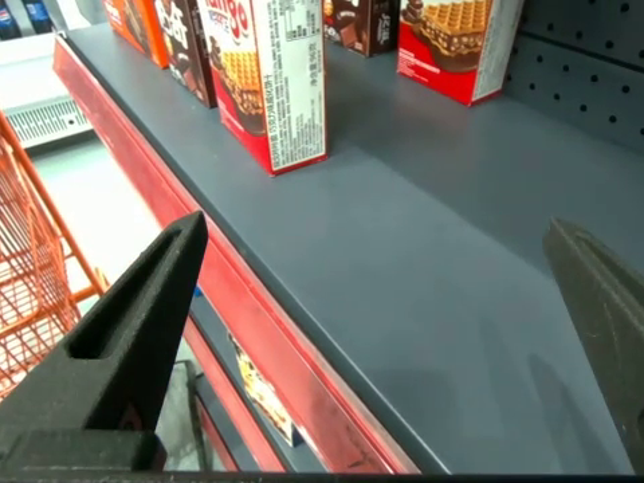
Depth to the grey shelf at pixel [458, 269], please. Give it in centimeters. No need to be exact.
26 cm
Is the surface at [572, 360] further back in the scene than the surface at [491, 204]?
no
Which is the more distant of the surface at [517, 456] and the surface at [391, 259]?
the surface at [391, 259]
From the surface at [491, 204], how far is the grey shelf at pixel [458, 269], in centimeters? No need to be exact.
7 cm
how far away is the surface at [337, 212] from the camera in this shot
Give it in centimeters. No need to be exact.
30 cm
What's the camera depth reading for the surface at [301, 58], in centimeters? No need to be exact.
30 cm
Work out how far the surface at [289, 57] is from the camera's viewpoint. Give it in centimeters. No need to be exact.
29 cm
